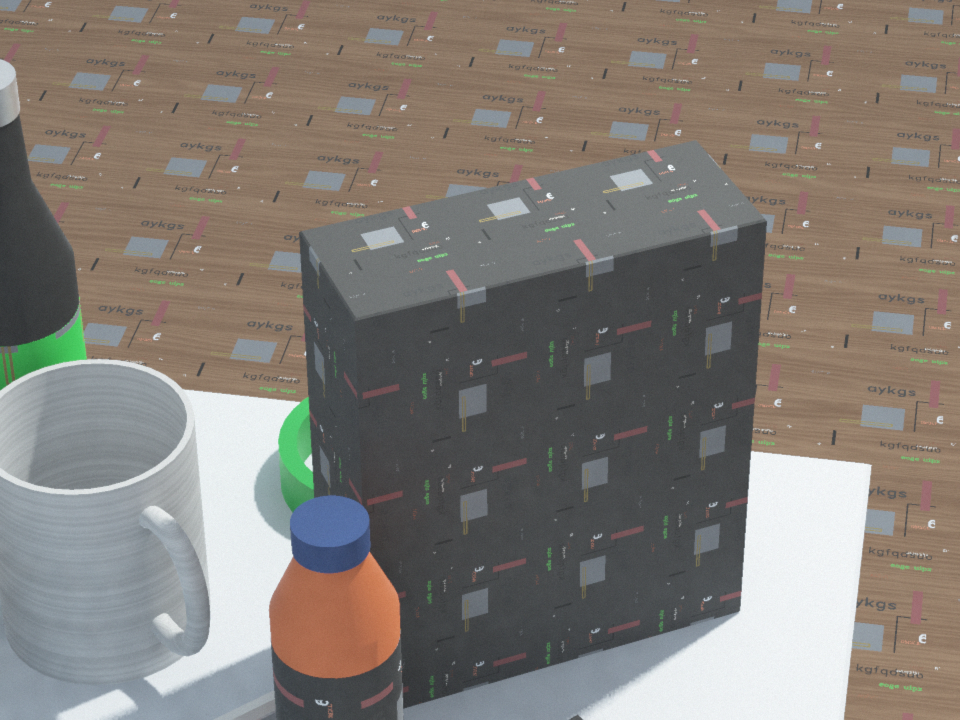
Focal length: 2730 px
Looking at this photo, what's the depth of the point at [571, 425]? Reply in plain English.
Answer: Around 109.4 cm.
Find the depth of the box at [542, 408]. Reply in plain English.
Answer: The box at [542, 408] sits about 108.2 cm away.
Using depth, how far is the point at [566, 347] from the bottle at [335, 621]? Reply in plain English.
Answer: The distance is about 14.1 cm.
